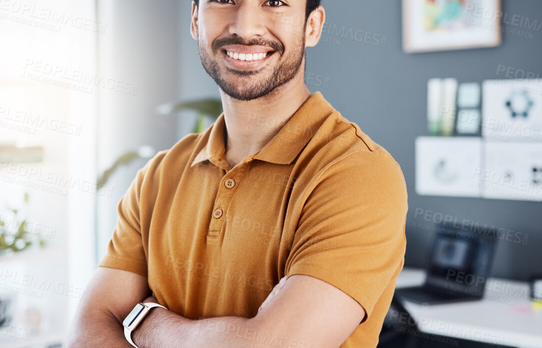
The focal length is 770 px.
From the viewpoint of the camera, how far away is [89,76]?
4879 millimetres

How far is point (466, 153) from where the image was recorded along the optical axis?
3.74 m

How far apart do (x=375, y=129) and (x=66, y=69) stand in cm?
198

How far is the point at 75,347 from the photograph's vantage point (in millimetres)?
1532

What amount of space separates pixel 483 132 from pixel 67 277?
2.17 m

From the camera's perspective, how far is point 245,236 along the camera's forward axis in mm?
1409

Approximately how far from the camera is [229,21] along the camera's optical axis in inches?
58.2

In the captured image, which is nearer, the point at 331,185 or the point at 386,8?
the point at 331,185

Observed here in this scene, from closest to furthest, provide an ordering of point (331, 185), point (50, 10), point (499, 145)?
point (331, 185) → point (499, 145) → point (50, 10)

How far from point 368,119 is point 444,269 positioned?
954 mm

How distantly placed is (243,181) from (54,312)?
8.89 feet

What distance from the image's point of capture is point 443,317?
2975 mm

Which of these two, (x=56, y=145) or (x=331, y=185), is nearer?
(x=331, y=185)

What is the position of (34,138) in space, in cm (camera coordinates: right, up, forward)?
(-125, 19, 402)

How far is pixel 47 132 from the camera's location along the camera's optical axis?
385 cm

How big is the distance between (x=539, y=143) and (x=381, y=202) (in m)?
2.42

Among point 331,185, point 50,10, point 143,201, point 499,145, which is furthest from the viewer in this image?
point 50,10

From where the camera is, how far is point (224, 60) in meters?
1.48

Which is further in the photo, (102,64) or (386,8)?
(102,64)

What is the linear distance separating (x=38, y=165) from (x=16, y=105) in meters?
0.41

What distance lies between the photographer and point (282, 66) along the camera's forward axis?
4.87ft

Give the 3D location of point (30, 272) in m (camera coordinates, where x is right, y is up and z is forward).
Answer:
(-1.24, -0.51, 3.95)

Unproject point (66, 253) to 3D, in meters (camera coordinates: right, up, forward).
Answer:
(-1.03, -0.40, 3.86)
